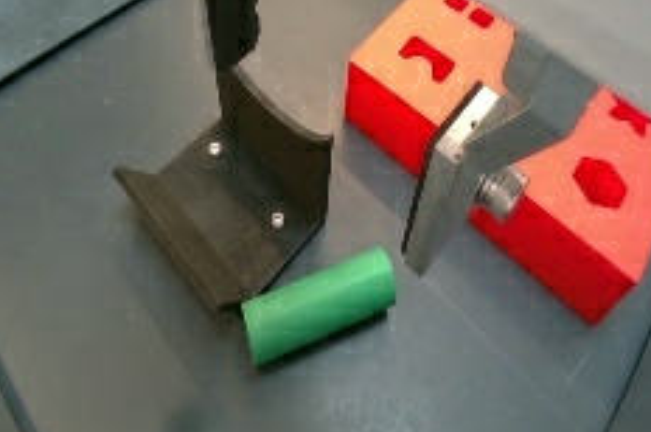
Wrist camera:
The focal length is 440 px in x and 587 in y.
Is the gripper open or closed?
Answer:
The gripper is open, with a gap between its two fingers.
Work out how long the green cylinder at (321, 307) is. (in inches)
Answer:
It measures roughly 4.0 inches.
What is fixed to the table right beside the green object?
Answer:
A black angled holder
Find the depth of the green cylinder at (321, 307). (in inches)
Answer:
Estimated at 11.0 inches.
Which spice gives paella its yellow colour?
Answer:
Saffron
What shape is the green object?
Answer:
A cylinder
